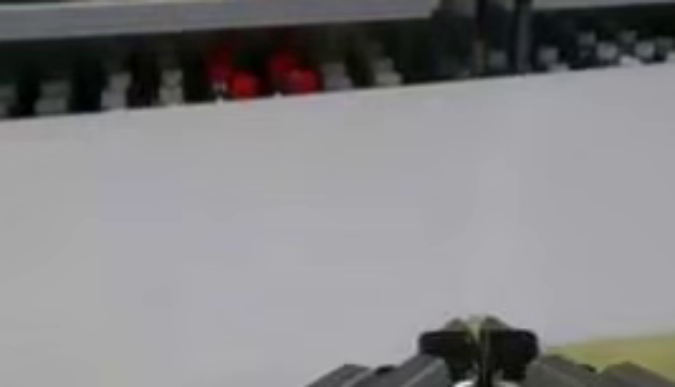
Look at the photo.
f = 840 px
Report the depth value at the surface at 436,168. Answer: The estimated depth of the surface at 436,168 from the camera is 17.4 inches.
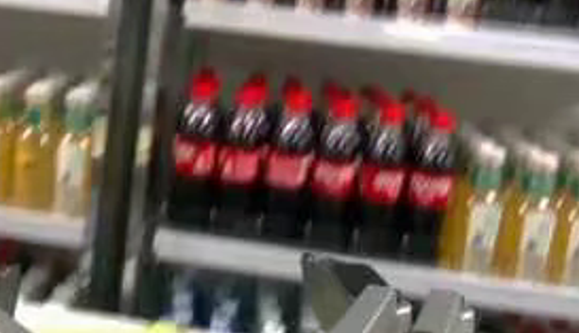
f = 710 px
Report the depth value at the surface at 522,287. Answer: The estimated depth of the surface at 522,287 from the camera is 32.6 inches.
